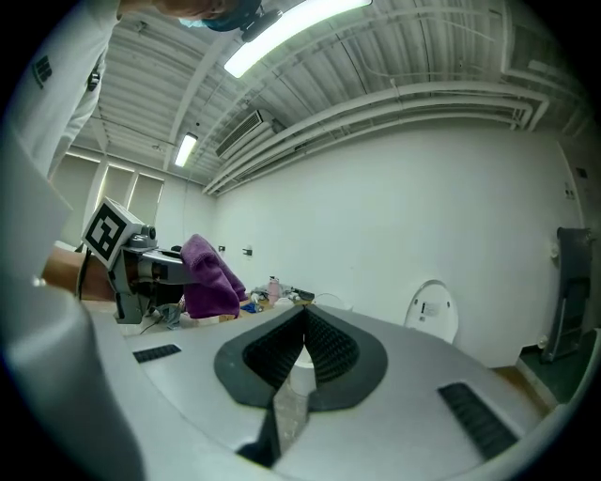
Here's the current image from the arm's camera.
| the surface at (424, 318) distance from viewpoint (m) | 0.76 |
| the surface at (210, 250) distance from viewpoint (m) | 0.17 |
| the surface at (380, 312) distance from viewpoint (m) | 1.06 |
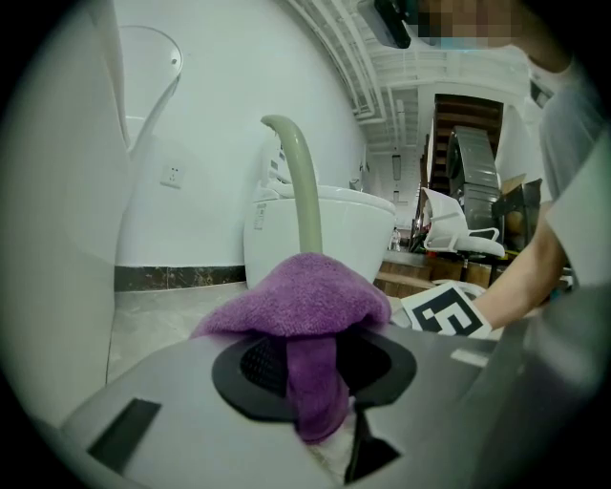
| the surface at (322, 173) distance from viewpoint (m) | 1.28 |
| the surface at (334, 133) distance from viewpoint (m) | 1.40 |
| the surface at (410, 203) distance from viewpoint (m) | 4.94 |
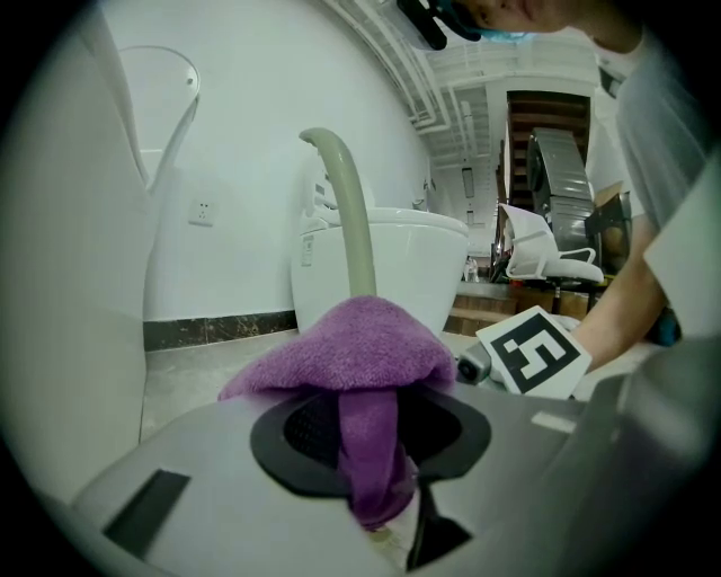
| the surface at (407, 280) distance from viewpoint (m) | 0.42 |
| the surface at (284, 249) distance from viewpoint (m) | 0.69 |
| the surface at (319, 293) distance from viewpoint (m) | 0.52 |
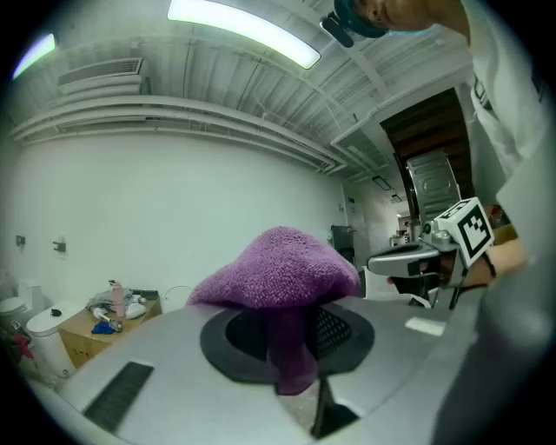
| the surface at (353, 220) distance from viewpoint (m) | 2.76 |
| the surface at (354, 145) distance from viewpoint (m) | 1.91 |
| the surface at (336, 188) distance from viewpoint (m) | 2.63 |
